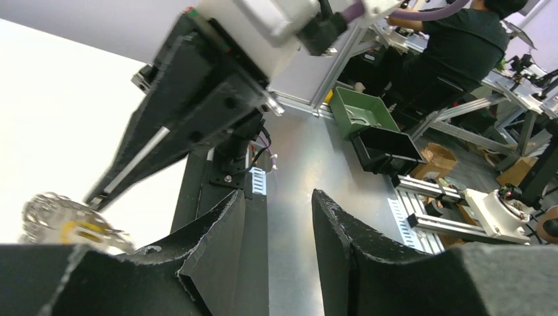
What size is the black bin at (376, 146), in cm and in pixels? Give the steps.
True span ≈ 15.2 cm
Edges: (375, 127), (398, 174)
Apparent span = √((398 - 375)² + (174 - 127)²) = 52 px
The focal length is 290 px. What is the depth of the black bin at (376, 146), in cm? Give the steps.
Depth = focal length · true span / apparent span = 290 · 15.2 / 52 = 84.8 cm
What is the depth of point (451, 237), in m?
0.803
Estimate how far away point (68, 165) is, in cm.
45.8
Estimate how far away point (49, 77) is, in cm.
56.8
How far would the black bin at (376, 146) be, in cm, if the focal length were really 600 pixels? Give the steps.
Depth = focal length · true span / apparent span = 600 · 15.2 / 52 = 175.4 cm
